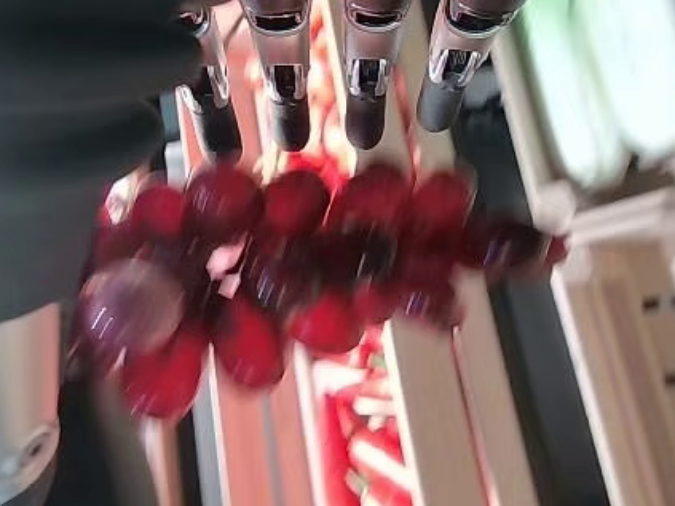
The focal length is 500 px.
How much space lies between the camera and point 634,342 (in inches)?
19.06

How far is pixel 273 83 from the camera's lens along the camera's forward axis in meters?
0.149

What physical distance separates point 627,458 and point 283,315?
425 mm

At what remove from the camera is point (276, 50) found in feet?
0.446

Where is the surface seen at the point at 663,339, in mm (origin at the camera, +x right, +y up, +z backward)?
(307, -82, -479)

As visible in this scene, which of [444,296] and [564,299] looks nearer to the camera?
[444,296]

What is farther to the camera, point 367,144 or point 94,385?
point 367,144

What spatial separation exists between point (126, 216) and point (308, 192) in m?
0.041

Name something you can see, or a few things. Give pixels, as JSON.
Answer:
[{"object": "grapes", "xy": [310, 256]}]

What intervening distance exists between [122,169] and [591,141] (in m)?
0.459

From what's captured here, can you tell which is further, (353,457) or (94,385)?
(353,457)

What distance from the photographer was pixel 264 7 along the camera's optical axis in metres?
0.117

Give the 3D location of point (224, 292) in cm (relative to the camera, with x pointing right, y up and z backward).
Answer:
(-2.5, -0.9, -11.0)

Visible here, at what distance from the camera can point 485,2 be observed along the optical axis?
10.5cm

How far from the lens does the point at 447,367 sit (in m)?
0.380

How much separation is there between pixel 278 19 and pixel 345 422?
48.5 cm

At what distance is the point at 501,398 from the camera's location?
40.7cm

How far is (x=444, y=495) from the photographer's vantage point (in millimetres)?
347
